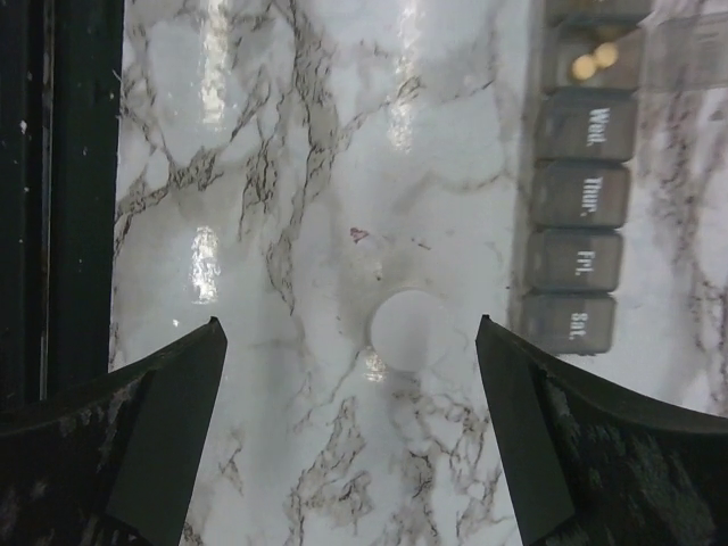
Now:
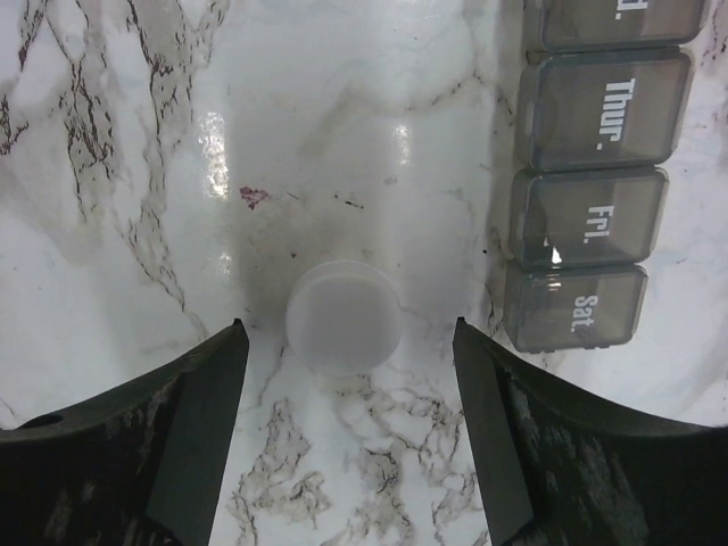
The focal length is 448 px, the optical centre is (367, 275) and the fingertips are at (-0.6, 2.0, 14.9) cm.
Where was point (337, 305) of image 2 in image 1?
[408, 315]
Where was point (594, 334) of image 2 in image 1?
[585, 344]
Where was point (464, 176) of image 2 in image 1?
[496, 235]
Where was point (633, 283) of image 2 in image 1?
[608, 306]
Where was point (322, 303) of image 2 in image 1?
[395, 315]
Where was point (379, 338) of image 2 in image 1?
[432, 346]
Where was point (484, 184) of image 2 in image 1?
[508, 241]
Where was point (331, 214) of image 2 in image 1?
[408, 252]
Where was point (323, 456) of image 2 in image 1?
[373, 456]
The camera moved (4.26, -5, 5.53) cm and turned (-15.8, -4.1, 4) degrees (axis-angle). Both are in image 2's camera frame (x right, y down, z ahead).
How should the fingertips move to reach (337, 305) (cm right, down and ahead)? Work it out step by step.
Same point in image 1: (408, 315)
Lens distortion: small
Without the rotation = (408, 315) rotated by (15.8, 4.1, -4) degrees = (440, 186)
Disparity in y = 186 - 305 = -119 px
Pixels from centre = 186 - 275 = -89 px
Depth = (focal length · move down - pixels from centre · move ahead) / disparity = (448 · (-5) - (-89) · 5.53) / (-119) = (-2240 - (-492.17)) / (-119) = -1747.83 / (-119) = 14.7 cm
Right of the camera = (x - centre x) · depth / focal length = (337 - 367) · 14.7 / 448 = -1.0 cm
Down from the camera = (y - centre y) · depth / focal length = (305 - 275) · 14.7 / 448 = 1.0 cm
Offset = (right, down, depth) - fingertips = (-1.0, 1.0, 14.7) - (-0.6, 2.0, 14.9) = (-0.4, -1.0, -0.2) cm
Between the fingers? maybe
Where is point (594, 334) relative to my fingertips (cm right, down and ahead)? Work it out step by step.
Same point in image 1: (585, 344)
Lens distortion: small
Without the rotation = (585, 344) rotated by (15.8, 4.1, -4) degrees = (626, 203)
Disparity in y = 203 - 334 = -131 px
Pixels from centre = 203 - 275 = -72 px
Depth = (focal length · move down - pixels from centre · move ahead) / disparity = (448 · (-5) - (-72) · 5.53) / (-131) = (-2240 - (-398.16)) / (-131) = -1841.84 / (-131) = 14.1 cm
Right of the camera = (x - centre x) · depth / focal length = (594 - 367) · 14.1 / 448 = 7.1 cm
Down from the camera = (y - centre y) · depth / focal length = (334 - 275) · 14.1 / 448 = 1.9 cm
Offset = (right, down, depth) - fingertips = (7.1, 1.9, 14.1) - (-0.6, 2.0, 14.9) = (7.7, -0.1, -0.8) cm
Between the fingers? no
